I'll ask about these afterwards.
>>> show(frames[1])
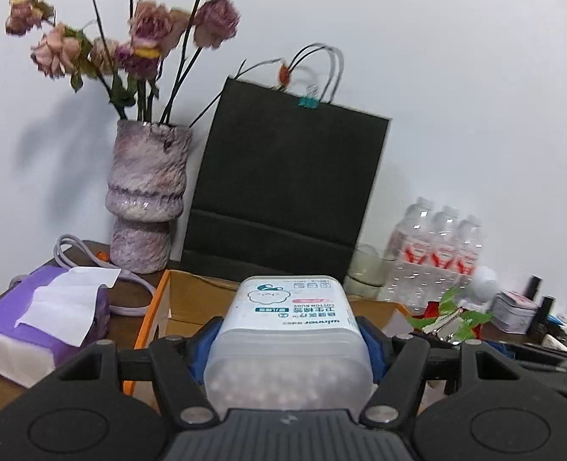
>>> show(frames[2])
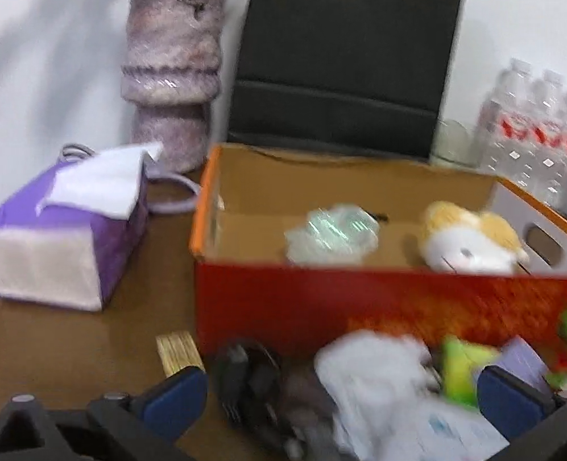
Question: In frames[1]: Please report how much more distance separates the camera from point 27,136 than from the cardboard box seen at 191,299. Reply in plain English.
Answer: Point 27,136 is farther by 5.1 inches.

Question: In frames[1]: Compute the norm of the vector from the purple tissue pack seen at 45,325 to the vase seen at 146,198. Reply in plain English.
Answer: The distance is about 10.7 inches.

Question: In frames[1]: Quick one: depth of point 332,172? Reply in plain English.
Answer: Its depth is about 17.9 inches.

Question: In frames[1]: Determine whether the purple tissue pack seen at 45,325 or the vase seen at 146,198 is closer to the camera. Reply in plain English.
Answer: Looks like the purple tissue pack.

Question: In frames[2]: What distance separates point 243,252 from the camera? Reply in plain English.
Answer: Estimated at 14.9 inches.

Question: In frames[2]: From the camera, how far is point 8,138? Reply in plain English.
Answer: The depth is 25.4 inches.

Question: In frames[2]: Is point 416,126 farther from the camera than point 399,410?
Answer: yes

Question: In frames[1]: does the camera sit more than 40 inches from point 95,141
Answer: no

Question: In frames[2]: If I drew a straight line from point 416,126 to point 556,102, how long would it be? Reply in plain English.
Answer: Straight line: 10.8 inches.

